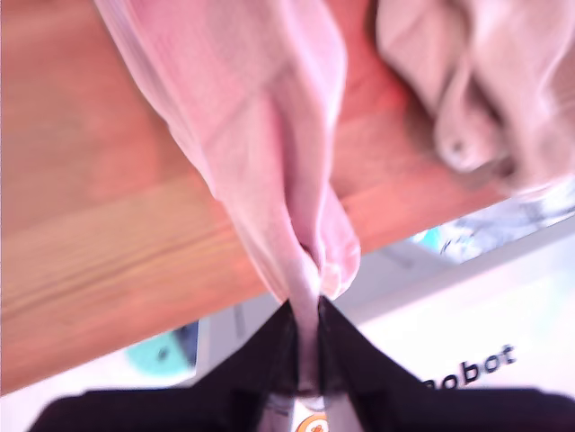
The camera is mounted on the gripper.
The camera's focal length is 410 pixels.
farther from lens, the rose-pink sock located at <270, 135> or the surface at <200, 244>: the surface at <200, 244>
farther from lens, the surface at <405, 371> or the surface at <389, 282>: the surface at <389, 282>
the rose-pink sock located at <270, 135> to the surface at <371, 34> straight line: 64mm
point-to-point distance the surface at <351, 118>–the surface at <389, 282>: 99mm
